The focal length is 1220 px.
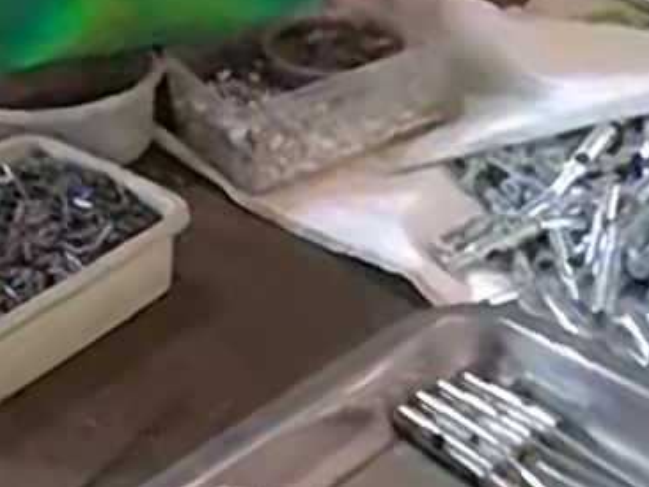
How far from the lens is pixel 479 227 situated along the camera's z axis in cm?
62.9

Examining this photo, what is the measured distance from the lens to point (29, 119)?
2.194ft

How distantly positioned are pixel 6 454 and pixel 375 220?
0.214 metres

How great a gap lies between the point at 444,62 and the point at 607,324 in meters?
0.222

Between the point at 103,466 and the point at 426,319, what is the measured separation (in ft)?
0.503

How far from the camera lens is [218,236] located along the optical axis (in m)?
0.669

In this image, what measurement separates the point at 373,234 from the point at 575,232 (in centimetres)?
10.2

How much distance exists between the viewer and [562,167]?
0.635 meters

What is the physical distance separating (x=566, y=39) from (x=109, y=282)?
338 mm

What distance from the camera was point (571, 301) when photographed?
581mm

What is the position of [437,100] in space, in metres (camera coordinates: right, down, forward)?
(0.067, -0.085, 0.726)

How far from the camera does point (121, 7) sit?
696 millimetres

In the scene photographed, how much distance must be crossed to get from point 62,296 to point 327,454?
143mm

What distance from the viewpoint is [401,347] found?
52.6 centimetres

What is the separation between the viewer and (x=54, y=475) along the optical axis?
20.39 inches

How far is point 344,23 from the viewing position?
781 mm

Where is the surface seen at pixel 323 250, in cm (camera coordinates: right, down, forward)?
(0.0, 0.4, 66.4)

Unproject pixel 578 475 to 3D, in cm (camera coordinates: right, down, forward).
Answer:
(10.3, 9.4, 48.7)
